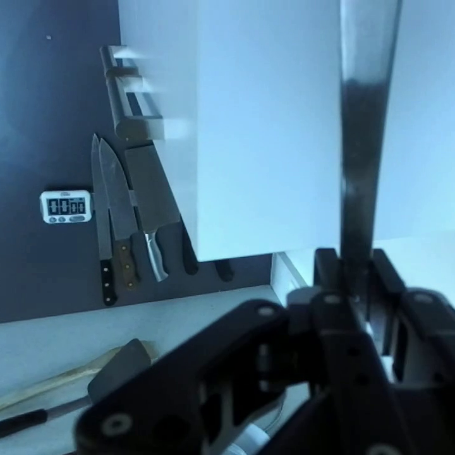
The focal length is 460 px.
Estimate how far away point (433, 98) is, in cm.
26.7
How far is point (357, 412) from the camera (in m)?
0.077
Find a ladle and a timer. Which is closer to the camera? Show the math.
Ladle: pixel (362, 145), depth: about 12.5 cm
Timer: pixel (66, 206), depth: about 86.8 cm
Depths: 12.5 < 86.8
Closer to the camera: ladle
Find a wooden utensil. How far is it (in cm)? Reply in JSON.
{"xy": [50, 383], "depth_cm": 80.5}
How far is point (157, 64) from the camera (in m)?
0.369
